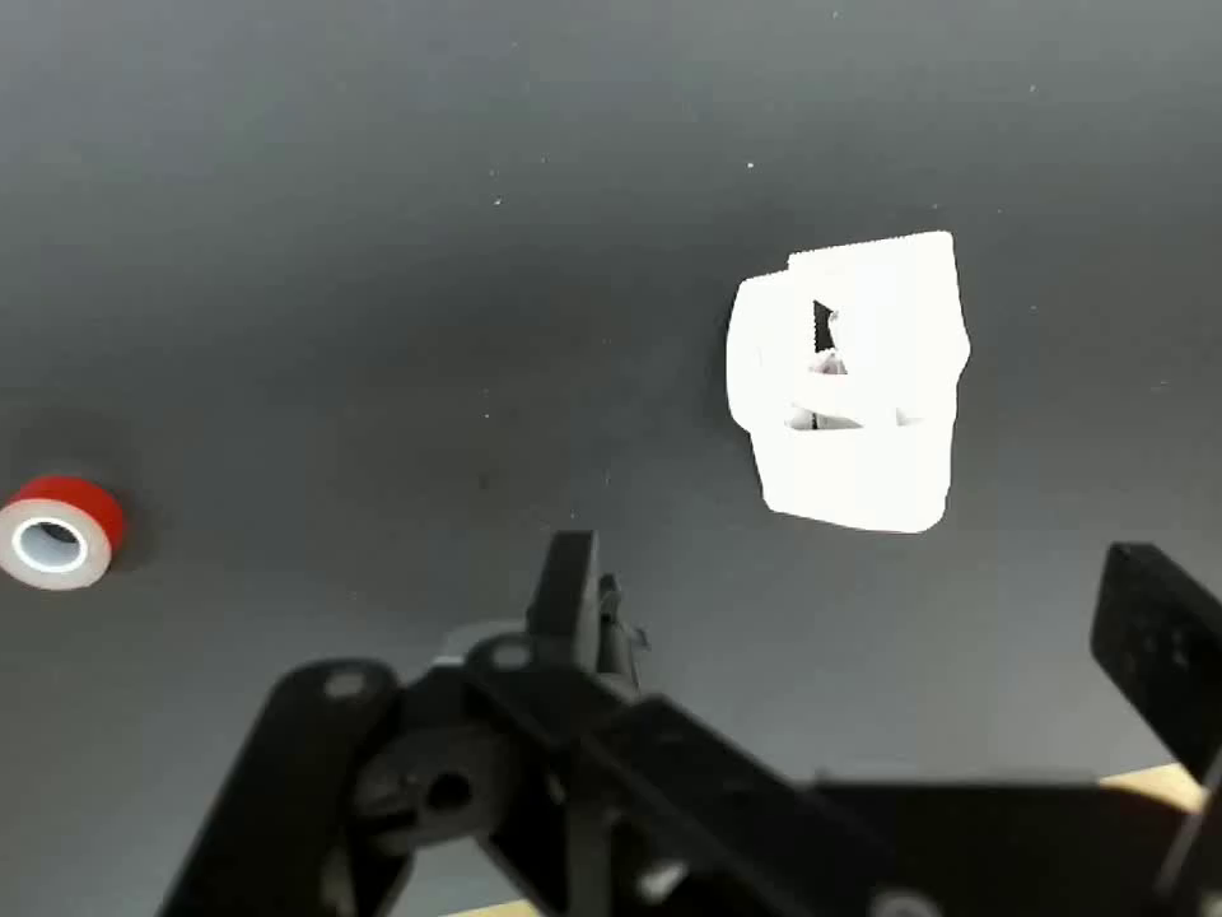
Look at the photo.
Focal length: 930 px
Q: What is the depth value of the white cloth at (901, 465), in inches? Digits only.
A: 18.0
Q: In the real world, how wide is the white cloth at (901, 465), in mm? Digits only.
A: 128
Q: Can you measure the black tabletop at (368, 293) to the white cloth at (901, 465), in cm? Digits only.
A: 27.1
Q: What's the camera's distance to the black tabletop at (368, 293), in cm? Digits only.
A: 44.7
